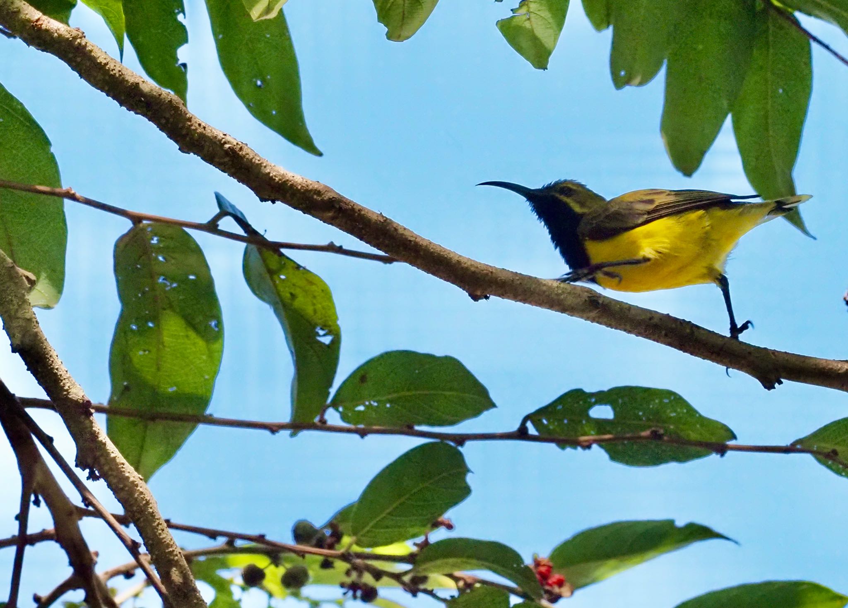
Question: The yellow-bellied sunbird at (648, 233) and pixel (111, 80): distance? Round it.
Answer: Best guess: 0.21 m.

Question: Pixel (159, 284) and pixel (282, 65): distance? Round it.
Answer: Best guess: 0.07 m.

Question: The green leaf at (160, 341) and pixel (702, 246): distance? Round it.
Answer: Best guess: 0.20 m.

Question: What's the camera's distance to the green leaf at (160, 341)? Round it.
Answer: I'd say 0.32 m.

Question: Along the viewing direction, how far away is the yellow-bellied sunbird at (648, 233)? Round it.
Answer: About 0.41 m from the camera.

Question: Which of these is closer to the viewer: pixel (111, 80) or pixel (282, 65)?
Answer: Pixel (111, 80), I think.

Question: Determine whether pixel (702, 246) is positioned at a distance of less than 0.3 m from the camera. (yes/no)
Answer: No.

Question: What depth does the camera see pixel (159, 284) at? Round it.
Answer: I'd say 0.32 m.

